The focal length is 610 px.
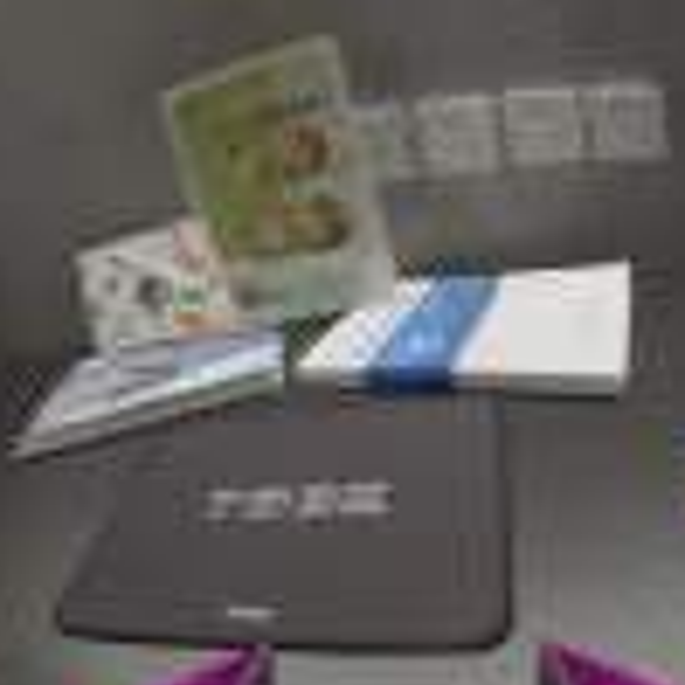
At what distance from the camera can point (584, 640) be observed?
0.253 m

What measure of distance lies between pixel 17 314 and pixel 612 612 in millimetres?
950

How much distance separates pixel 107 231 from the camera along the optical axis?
0.815 metres

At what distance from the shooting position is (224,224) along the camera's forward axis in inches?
27.74

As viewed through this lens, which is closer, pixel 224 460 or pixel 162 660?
pixel 162 660

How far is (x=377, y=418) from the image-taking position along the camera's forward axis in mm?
488

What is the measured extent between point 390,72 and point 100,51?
39.8 cm

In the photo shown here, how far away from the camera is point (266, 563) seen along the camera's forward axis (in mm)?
354

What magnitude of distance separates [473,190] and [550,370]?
313 mm

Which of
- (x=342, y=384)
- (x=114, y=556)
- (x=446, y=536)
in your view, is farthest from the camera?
(x=342, y=384)

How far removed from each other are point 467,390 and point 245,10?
53.3 centimetres

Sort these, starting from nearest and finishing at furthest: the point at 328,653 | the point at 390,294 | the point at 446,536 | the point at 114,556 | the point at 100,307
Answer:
the point at 328,653 → the point at 446,536 → the point at 114,556 → the point at 390,294 → the point at 100,307

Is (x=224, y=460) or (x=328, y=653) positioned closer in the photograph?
(x=328, y=653)

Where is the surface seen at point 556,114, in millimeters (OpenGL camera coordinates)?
(240, 272, -636)

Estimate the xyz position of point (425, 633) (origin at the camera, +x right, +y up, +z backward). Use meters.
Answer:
(0.040, -0.145, -0.277)

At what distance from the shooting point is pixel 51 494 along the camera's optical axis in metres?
0.497

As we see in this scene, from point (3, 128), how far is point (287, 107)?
491mm

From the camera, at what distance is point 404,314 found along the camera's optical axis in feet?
2.075

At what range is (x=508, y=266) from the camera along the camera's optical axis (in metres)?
0.729

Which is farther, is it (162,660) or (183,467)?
(183,467)

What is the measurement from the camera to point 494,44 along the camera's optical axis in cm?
62.5

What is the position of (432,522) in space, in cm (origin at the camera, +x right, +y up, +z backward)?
(5.5, -11.0, -35.9)

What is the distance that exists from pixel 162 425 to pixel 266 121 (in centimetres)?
34.3
